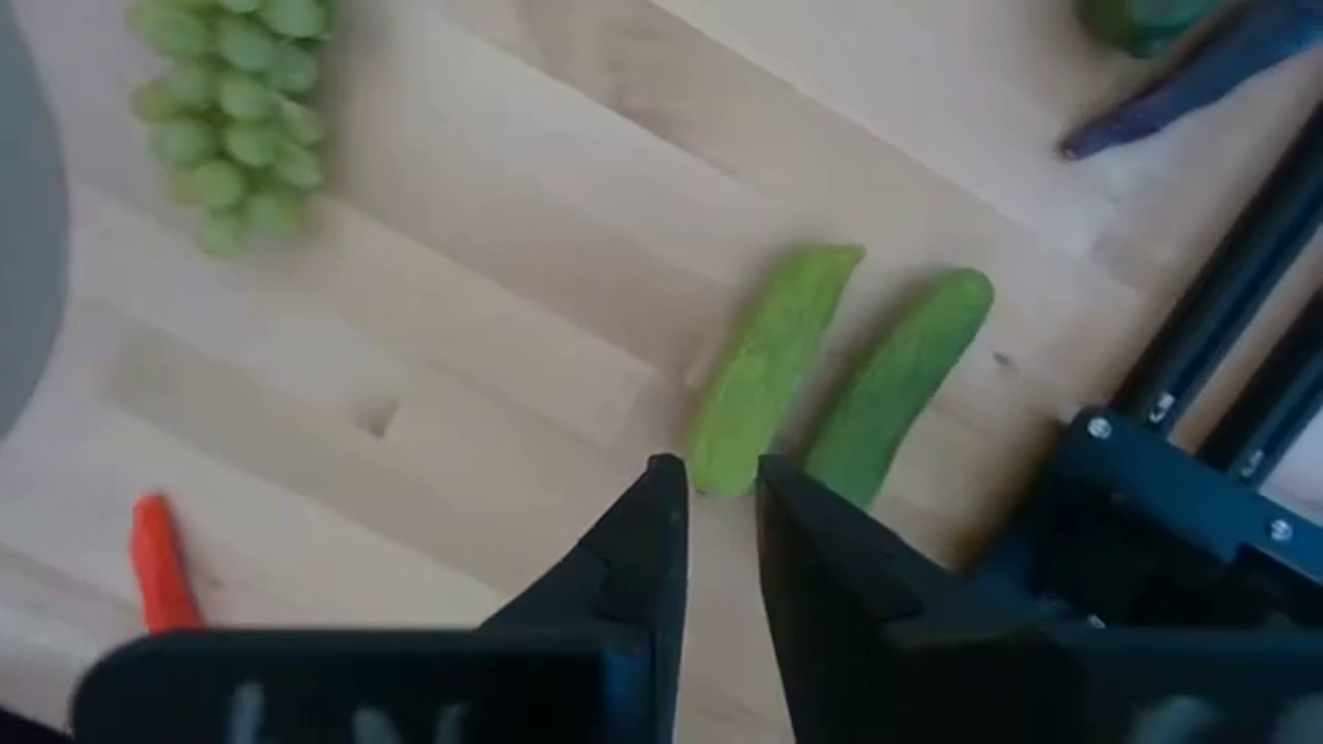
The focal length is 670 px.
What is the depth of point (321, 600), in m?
0.34
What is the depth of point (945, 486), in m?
0.33
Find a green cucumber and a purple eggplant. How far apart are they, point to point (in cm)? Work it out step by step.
Green cucumber: pixel (770, 360), depth ≈ 28.1 cm
Purple eggplant: pixel (1237, 54), depth ≈ 26.4 cm
Offset in the image plane ≈ 22.2 cm
Depth offset = 28.1 - 26.4 = 1.7 cm
Distance = sqrt(offset in the image plane^2 + depth offset^2) = sqrt(22.2^2 + 1.7^2) = 22.3 cm
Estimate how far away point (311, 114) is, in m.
0.27
